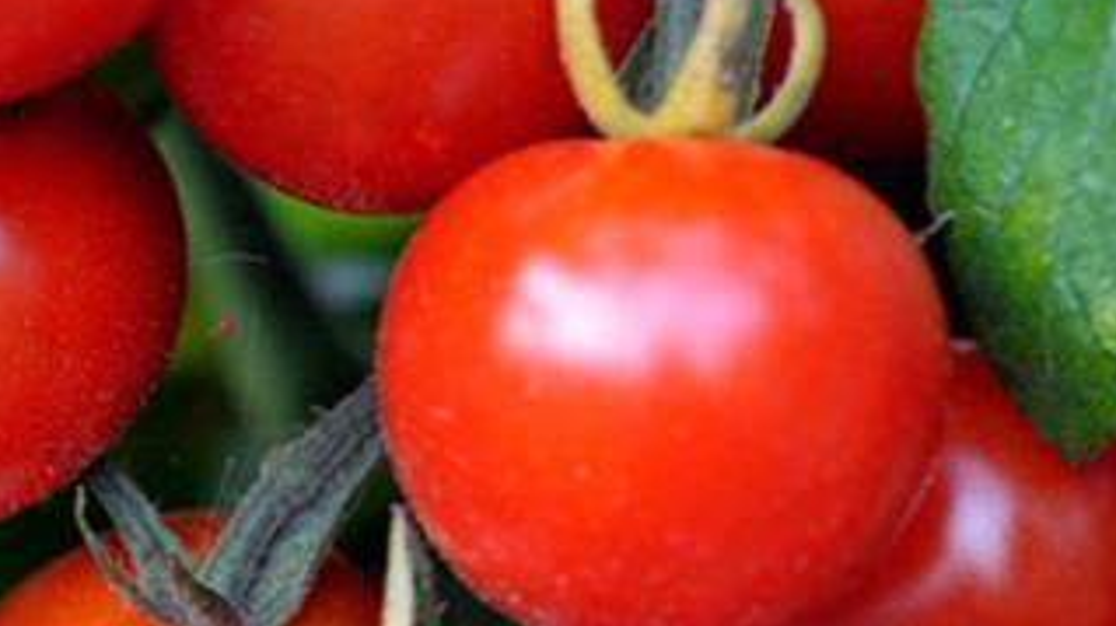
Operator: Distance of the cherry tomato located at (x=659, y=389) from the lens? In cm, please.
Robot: 34 cm.
